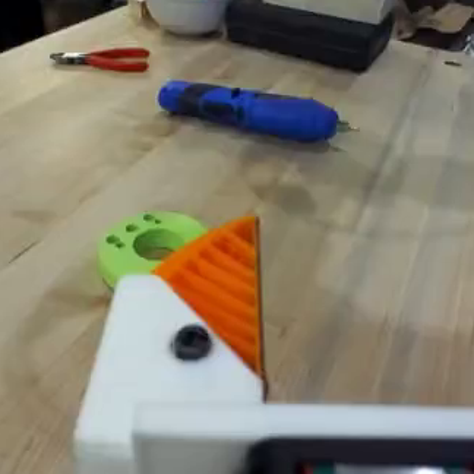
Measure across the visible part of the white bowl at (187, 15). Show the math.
True size: about 12.2 cm
Edge pixels: (147, 2), (228, 2)
Size in pixels = 228 - 147 = 81 px
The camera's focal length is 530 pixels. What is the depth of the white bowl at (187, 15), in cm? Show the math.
Depth = focal length * true size / size in pixels = 530 * 12.2 / 81 = 79.8 cm
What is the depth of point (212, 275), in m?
0.16
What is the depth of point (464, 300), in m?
0.41
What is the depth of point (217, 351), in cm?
13.0
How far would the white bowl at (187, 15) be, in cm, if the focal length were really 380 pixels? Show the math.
Depth = focal length * true size / size in pixels = 380 * 12.2 / 81 = 57.2 cm
